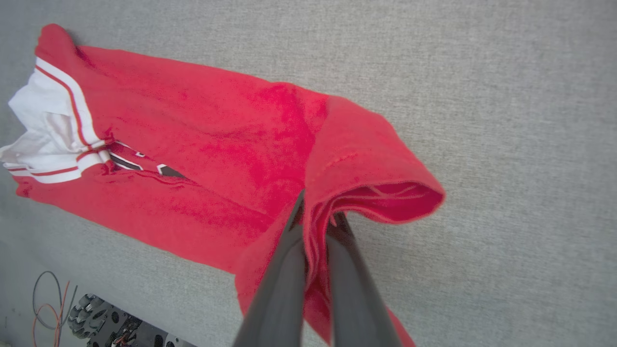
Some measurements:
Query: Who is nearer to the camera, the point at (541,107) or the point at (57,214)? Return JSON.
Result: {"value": "point at (541,107)"}
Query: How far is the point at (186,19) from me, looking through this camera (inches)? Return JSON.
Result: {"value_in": 7.9}
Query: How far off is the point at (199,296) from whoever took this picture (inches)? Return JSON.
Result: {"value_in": 7.9}
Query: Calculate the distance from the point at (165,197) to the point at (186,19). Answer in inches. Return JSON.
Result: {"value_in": 6.1}
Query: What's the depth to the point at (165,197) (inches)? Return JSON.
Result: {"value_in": 7.7}
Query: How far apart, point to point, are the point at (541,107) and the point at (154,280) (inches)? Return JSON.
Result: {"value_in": 12.6}
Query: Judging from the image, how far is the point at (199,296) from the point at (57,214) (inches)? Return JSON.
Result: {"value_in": 8.2}
